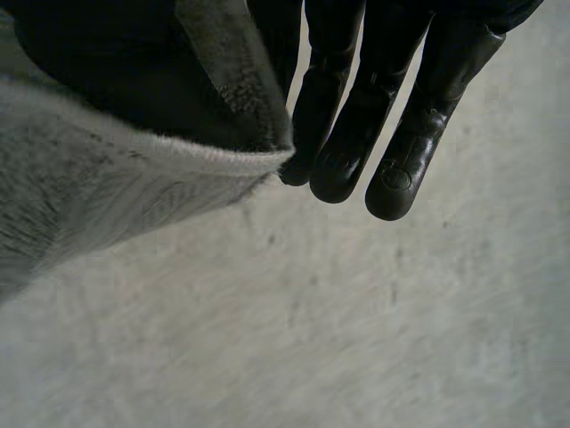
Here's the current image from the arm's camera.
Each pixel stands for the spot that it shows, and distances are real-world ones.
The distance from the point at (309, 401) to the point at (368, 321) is 177 mm.
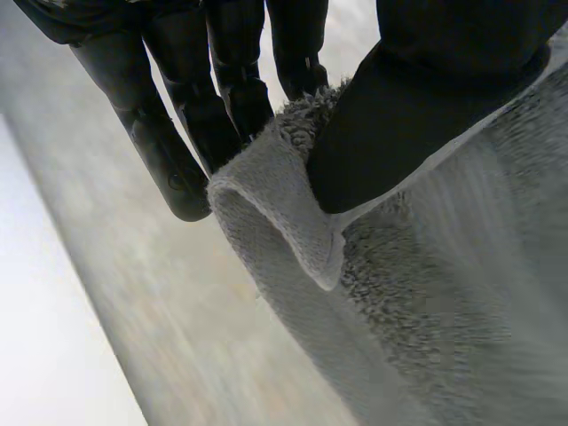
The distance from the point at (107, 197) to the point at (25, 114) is 294 mm.
